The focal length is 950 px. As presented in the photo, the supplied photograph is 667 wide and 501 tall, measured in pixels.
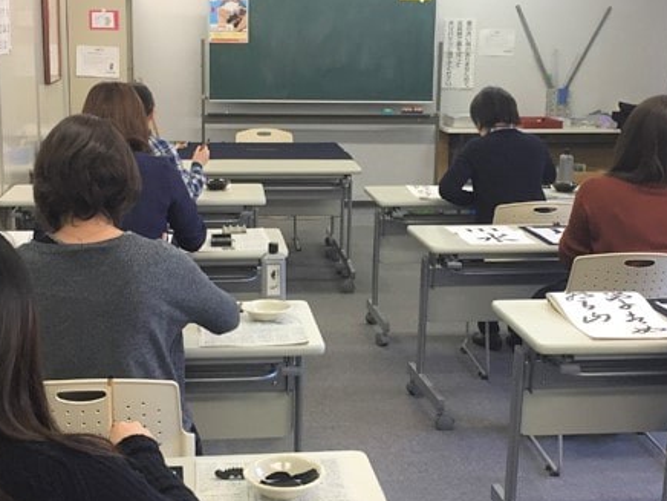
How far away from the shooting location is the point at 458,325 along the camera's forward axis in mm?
4915

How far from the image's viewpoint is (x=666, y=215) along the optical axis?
3.17 metres

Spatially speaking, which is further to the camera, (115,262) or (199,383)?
(199,383)

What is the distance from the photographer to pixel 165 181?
314cm

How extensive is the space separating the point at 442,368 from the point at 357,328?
28.4 inches

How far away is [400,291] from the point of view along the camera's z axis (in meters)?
5.62

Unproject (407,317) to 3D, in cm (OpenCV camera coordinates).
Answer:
(40, 36, 511)

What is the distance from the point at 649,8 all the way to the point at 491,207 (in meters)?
4.74

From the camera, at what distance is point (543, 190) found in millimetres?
4667

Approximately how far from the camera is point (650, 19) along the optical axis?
8.24 meters

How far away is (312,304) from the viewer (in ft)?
17.5

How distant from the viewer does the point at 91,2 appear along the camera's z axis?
6.58 metres

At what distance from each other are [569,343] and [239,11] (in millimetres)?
5770

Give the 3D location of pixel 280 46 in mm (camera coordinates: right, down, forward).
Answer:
(-429, -1653, 7683)

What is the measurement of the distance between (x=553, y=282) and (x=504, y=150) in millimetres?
707

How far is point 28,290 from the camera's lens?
3.50 feet

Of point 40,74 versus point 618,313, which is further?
point 40,74

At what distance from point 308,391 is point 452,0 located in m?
4.92

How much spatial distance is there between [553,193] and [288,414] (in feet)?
8.46

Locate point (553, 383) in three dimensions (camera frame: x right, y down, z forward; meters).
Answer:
(0.62, 0.38, 2.67)

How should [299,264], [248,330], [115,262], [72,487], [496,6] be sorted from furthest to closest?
1. [496,6]
2. [299,264]
3. [248,330]
4. [115,262]
5. [72,487]

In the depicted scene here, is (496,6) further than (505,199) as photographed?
Yes

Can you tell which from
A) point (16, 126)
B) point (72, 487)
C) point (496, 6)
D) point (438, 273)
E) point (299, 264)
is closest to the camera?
point (72, 487)
